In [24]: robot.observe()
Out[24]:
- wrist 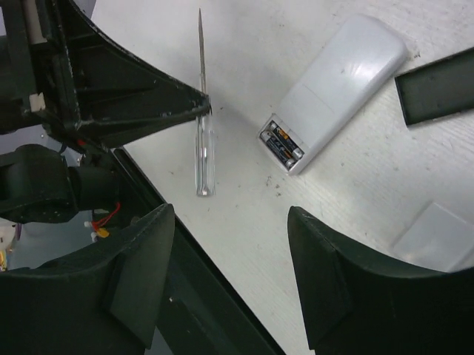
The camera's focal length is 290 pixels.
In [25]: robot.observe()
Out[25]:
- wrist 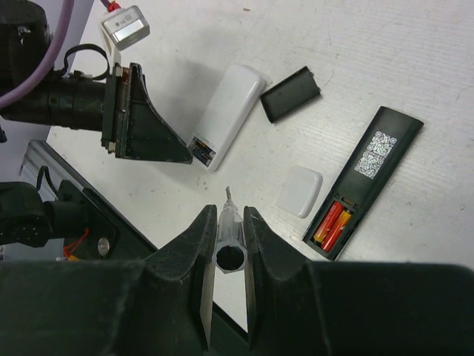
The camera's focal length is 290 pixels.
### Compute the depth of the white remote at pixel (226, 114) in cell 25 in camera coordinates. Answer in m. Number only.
0.353

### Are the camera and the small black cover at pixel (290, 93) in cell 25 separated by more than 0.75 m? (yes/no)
No.

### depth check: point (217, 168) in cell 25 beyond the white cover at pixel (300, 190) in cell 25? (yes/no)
Yes.

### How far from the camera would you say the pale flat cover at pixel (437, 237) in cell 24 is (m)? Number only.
0.198

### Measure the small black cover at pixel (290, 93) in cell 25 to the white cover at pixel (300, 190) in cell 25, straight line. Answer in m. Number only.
0.108

